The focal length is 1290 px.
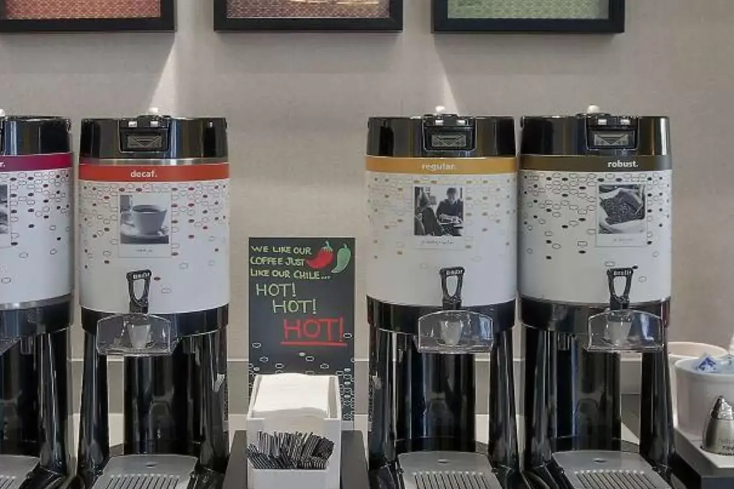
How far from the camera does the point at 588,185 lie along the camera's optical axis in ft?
6.12

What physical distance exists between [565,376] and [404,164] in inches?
16.0

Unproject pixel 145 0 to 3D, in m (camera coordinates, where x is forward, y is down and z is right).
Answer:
(2.48, -0.47, -0.43)

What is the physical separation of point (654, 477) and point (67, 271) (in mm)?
907

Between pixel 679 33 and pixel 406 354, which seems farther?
pixel 679 33

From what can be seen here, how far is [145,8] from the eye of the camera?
97.6 inches

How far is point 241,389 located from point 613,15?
1036 millimetres

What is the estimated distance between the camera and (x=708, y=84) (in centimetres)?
255

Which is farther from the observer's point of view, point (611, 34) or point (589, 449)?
point (611, 34)

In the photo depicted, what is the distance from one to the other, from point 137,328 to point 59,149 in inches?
12.0

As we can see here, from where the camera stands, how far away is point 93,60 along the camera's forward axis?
251 centimetres

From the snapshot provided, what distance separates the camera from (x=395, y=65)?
8.27ft

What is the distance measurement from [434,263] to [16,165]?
24.4 inches

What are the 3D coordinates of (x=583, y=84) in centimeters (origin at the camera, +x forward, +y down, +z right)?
(254, -31, 42)

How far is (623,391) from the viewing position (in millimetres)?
2444

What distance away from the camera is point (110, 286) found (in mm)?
1845

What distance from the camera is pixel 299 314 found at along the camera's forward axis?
2063 mm

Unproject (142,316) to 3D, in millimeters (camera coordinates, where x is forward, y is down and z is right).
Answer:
(1821, 102, -318)

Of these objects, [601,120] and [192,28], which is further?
[192,28]

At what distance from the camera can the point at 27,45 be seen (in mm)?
2510

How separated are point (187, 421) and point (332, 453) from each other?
38 cm
